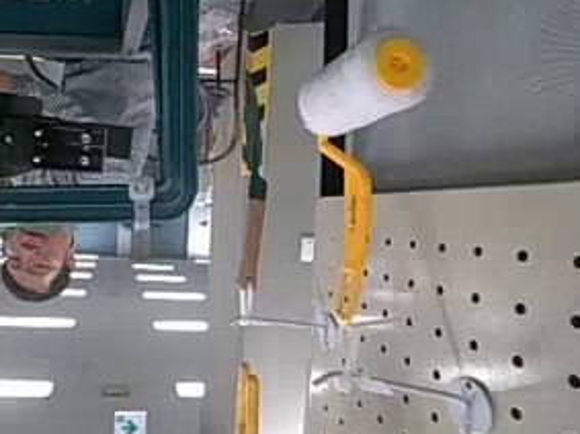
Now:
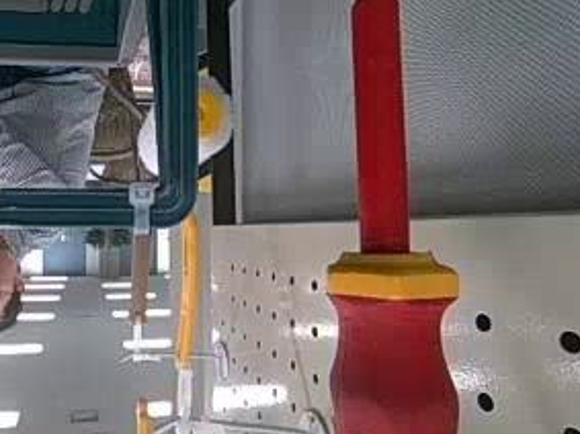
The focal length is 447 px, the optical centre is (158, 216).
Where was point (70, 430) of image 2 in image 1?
[102, 403]
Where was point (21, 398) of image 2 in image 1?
[54, 369]
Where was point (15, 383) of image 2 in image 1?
[48, 355]
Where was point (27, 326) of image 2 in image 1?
[61, 301]
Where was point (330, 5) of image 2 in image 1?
out of view
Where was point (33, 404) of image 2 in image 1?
[65, 376]
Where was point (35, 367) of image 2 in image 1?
[68, 341]
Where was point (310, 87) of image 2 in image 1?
[462, 51]
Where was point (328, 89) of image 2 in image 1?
[491, 52]
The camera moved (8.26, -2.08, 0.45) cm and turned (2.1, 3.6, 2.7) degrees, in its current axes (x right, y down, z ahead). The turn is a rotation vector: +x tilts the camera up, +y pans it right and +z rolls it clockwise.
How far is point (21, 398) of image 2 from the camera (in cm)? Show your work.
Match in image 1: (54, 369)
Lens distortion: small
Corrected for the turn = (54, 369) rotated by (-2.1, -3.6, -2.7) degrees = (30, 396)
Shift in x = 30 - 21 = 9 px, too small to triangulate
Depth by eye: about 392.2 cm
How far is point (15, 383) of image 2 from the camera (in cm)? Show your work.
Match in image 1: (48, 355)
Lens distortion: small
Corrected for the turn = (48, 355) rotated by (-2.1, -3.6, -2.7) degrees = (23, 382)
Shift in x = 23 - 15 = 8 px, too small to triangulate
Depth by eye: about 409.3 cm
